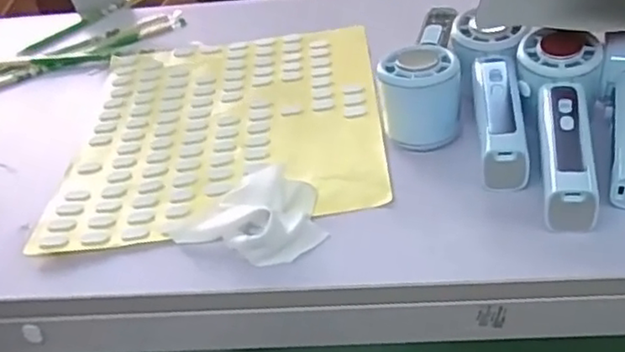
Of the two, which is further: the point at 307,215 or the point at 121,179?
the point at 121,179

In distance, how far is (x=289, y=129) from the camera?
20.57 inches

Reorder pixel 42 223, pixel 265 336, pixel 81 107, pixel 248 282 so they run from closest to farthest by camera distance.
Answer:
pixel 248 282 < pixel 42 223 < pixel 265 336 < pixel 81 107

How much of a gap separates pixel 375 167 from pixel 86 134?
0.248m

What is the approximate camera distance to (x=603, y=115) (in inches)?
16.98

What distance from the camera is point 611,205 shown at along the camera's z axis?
386mm

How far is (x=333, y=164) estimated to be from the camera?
47.2cm

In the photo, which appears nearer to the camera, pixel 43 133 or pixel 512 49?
pixel 512 49

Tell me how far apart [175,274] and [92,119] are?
20.9cm

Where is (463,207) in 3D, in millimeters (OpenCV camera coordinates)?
(101, 21, 427)

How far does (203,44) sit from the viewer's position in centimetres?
66.0

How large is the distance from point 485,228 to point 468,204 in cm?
2.2

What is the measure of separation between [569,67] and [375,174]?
0.151 metres

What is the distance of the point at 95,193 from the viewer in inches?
19.82

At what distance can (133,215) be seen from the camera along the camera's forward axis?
47.8cm

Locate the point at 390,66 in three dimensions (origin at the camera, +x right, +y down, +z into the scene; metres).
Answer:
(0.055, -0.077, 0.454)

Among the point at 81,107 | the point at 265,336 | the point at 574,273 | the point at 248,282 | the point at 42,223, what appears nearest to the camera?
the point at 574,273

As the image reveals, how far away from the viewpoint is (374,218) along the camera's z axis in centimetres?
43.4

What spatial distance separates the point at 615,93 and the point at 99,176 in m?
0.379

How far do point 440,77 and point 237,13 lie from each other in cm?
33.3

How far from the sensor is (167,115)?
0.571 m

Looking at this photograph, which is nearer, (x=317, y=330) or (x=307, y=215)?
(x=307, y=215)

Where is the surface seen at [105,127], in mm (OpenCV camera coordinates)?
(-166, -41, 570)
